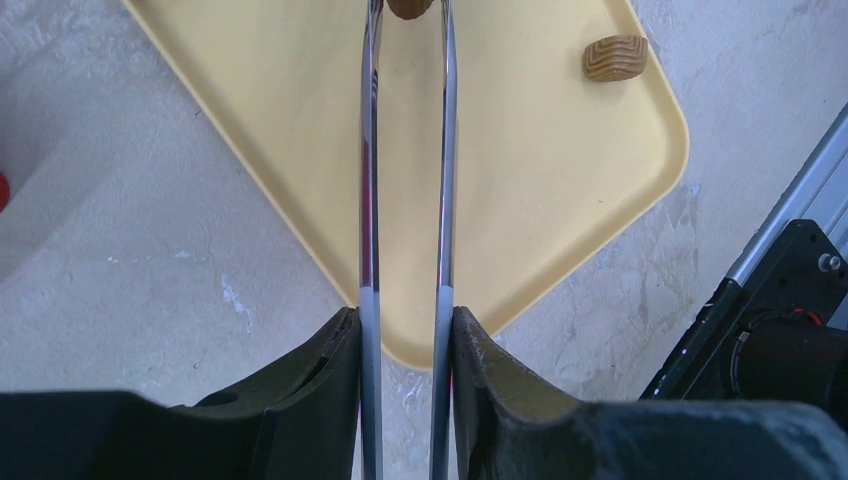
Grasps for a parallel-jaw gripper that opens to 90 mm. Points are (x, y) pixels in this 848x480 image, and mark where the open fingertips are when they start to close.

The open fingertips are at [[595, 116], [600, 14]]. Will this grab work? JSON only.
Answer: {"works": true}

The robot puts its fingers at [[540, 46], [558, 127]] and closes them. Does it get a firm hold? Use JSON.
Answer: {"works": false, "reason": "misses"}

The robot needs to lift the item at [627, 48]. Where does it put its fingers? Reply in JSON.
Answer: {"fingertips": [[595, 25], [608, 105]]}

